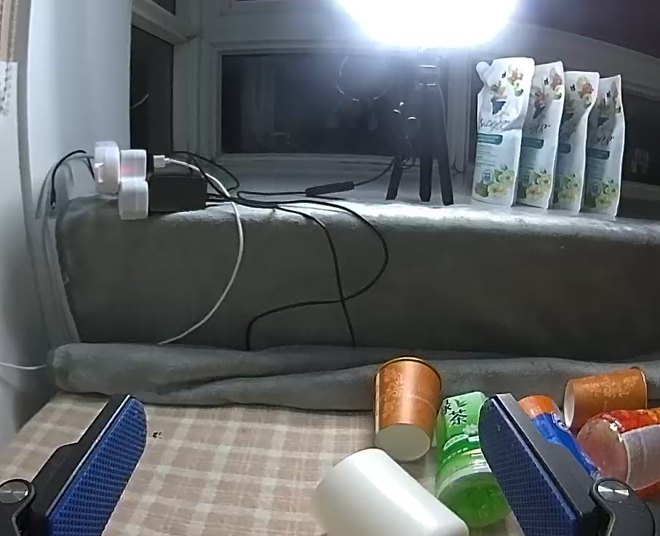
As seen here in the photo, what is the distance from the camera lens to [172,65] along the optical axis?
1.05m

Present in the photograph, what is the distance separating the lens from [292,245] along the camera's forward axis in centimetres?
45.9

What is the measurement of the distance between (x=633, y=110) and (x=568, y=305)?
1120mm

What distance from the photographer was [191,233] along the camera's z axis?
459 millimetres

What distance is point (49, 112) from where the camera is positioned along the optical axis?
18.70 inches

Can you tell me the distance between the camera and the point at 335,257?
46.0 cm

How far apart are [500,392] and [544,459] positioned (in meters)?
0.40

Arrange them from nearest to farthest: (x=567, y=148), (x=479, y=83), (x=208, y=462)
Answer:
1. (x=208, y=462)
2. (x=567, y=148)
3. (x=479, y=83)

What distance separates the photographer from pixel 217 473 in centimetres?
35.5

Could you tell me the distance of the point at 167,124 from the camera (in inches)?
42.32

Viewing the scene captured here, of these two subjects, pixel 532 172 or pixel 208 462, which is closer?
pixel 208 462

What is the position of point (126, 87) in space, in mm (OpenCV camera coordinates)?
(-357, -321, 689)

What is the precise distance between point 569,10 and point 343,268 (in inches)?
47.59

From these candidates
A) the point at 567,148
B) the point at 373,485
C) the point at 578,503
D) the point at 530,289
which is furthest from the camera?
the point at 567,148

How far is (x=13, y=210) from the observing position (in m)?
0.43

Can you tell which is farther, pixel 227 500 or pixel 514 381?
pixel 514 381

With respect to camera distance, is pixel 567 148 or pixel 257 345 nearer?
pixel 257 345

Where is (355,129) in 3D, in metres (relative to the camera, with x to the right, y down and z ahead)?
(0.073, -0.386, 1.214)

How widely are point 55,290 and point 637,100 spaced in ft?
5.25

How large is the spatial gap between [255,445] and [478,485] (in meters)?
0.21

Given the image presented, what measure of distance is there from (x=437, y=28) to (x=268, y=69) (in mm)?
783

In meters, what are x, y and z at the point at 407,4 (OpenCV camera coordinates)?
(0.096, -0.321, 0.472)

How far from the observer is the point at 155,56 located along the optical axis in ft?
3.12
